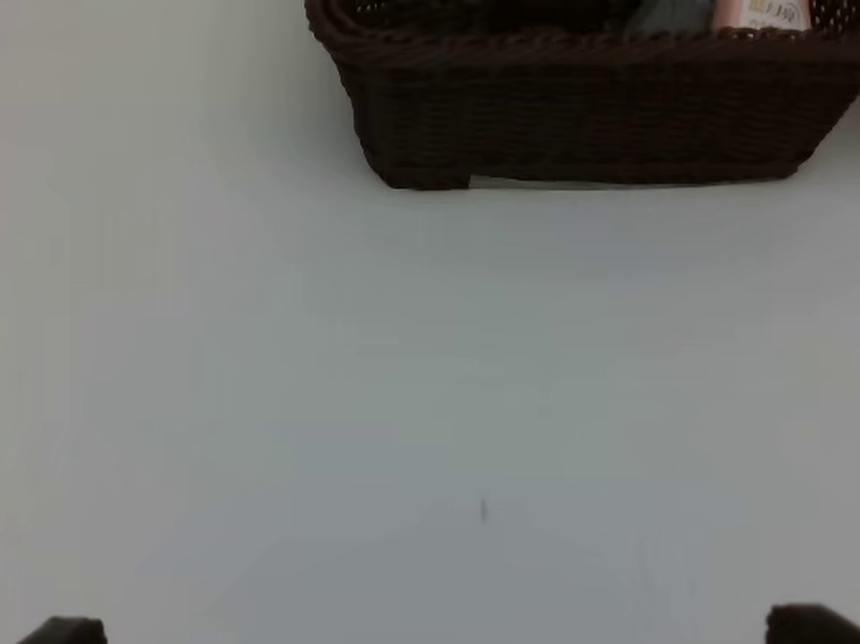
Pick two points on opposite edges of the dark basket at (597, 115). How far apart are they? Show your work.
True span ~ 24.3 cm
Edges: (347, 95), (857, 95)
Span in the image = 857 - 347 = 510 px
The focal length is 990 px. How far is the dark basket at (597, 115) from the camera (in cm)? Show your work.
Depth = focal length * true span / span in the image = 990 * 24.3 / 510 = 47.2 cm
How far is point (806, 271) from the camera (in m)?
0.499
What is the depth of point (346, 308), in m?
0.474
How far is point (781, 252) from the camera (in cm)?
50.7
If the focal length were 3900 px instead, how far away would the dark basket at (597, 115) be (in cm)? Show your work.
Depth = focal length * true span / span in the image = 3900 * 24.3 / 510 = 185.8 cm
